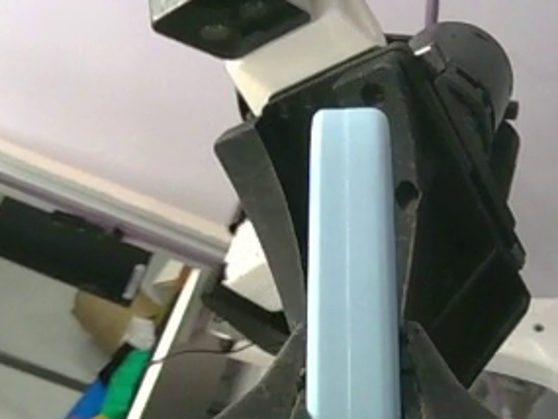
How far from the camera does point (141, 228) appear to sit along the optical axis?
2.842 feet

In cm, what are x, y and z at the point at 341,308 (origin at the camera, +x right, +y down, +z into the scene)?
(0.9, 1.3, 10.3)

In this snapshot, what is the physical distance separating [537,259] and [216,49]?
0.672 metres

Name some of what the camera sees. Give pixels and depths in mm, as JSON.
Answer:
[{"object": "phone", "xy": [353, 230], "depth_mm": 109}]

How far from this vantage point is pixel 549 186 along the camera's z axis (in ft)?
2.647

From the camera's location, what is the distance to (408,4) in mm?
738

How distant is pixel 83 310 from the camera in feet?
10.912

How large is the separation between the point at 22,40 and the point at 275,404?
0.797 m

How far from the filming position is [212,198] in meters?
0.884

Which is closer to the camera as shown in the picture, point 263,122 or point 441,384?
point 441,384

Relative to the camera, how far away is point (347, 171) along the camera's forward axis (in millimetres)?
115

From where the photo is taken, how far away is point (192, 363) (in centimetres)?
108.5

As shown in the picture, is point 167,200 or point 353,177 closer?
point 353,177

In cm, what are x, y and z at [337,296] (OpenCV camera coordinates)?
(0.8, 1.2, 10.4)

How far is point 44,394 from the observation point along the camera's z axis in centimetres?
312.8

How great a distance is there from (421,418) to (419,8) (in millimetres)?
691

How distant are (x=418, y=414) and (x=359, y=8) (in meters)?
0.189

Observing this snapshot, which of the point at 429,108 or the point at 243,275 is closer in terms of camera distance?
the point at 429,108
